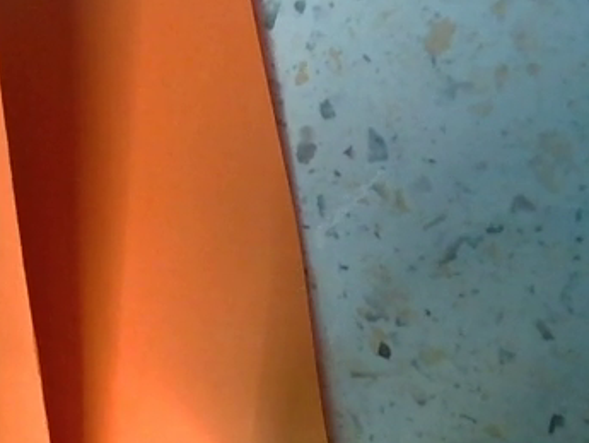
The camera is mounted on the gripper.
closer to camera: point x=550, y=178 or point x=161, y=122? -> Point x=550, y=178 is closer to the camera.
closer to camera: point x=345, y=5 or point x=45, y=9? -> Point x=345, y=5 is closer to the camera.
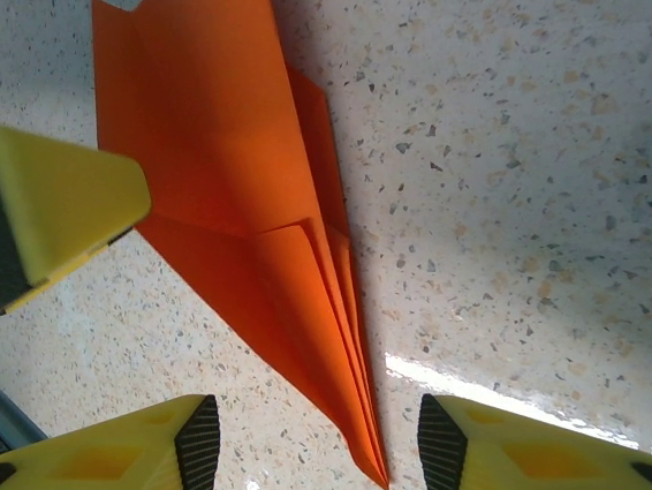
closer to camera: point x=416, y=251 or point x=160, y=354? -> Point x=416, y=251 is closer to the camera.
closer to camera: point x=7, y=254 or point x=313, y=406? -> Point x=7, y=254 is closer to the camera.
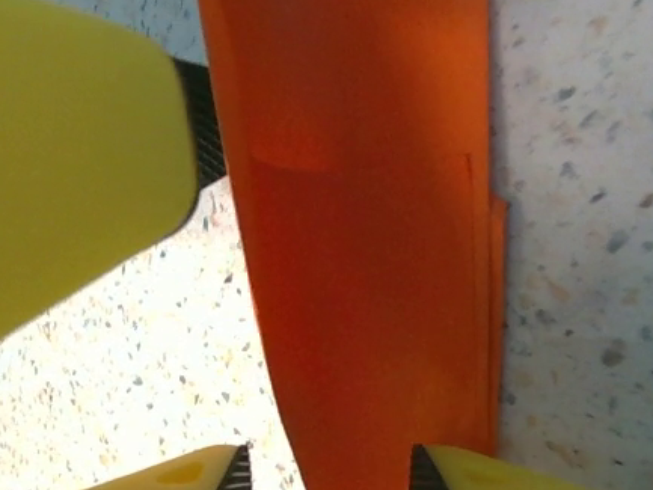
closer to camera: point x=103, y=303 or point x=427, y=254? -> Point x=427, y=254 is closer to the camera.
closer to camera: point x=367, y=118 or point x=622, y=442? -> Point x=622, y=442 is closer to the camera.
